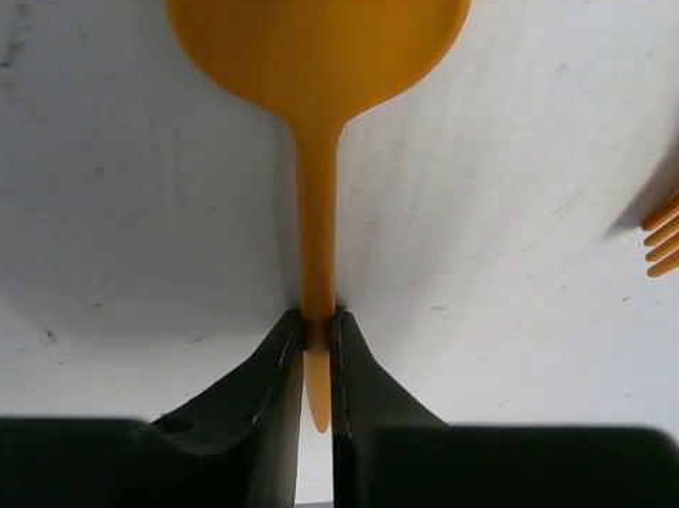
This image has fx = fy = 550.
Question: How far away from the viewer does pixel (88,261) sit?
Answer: 0.123 m

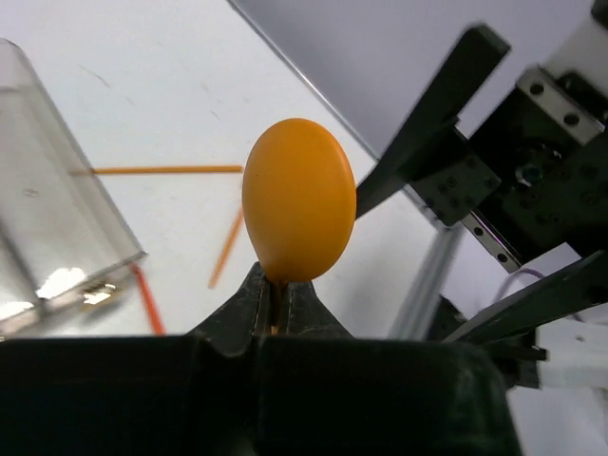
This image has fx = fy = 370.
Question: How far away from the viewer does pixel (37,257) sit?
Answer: 0.321 m

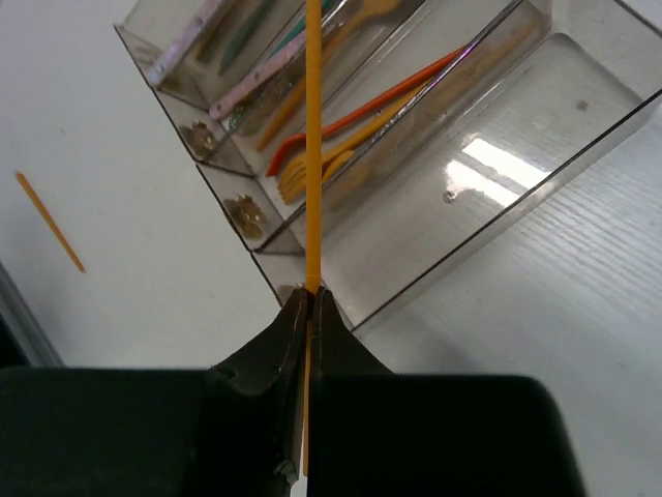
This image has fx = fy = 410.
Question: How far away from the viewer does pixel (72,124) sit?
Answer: 0.467 m

